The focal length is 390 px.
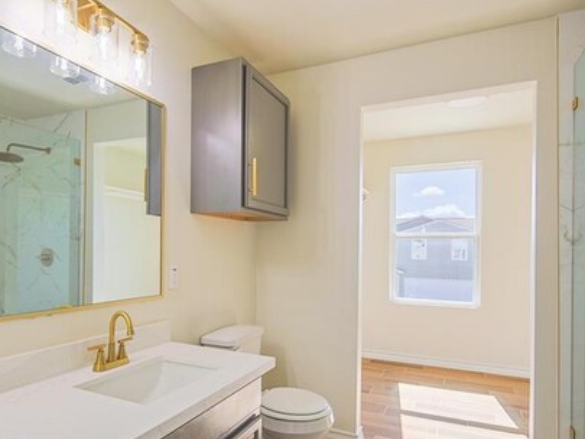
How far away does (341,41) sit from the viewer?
2524 mm

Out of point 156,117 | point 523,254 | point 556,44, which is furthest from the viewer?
point 523,254

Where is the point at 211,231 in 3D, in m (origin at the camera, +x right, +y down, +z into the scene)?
(-0.51, 0.08, 2.35)

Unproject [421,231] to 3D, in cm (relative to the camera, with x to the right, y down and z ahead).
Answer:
(146, 16, 465)

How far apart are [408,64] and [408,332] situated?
306cm

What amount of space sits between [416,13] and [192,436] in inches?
92.2

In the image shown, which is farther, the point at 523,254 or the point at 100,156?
the point at 523,254

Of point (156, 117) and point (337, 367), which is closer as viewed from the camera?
point (156, 117)

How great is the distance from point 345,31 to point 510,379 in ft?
12.2

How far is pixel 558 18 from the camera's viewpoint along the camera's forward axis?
234cm

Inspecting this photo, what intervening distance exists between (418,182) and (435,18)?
255cm

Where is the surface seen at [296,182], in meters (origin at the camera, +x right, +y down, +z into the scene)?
(0.02, -0.25, 2.81)

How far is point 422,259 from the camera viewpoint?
15.2 feet

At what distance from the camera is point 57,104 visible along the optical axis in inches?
55.5

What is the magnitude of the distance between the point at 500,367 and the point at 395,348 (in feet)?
3.46

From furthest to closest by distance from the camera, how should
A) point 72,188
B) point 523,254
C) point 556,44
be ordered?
point 523,254 → point 556,44 → point 72,188

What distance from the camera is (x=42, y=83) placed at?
1.37 meters

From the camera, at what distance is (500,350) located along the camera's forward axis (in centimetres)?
419

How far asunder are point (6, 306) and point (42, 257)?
0.68ft

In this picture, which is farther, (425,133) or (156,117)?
(425,133)

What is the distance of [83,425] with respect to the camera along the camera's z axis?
92cm

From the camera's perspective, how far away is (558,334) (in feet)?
7.30

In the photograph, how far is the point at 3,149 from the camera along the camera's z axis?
1198mm
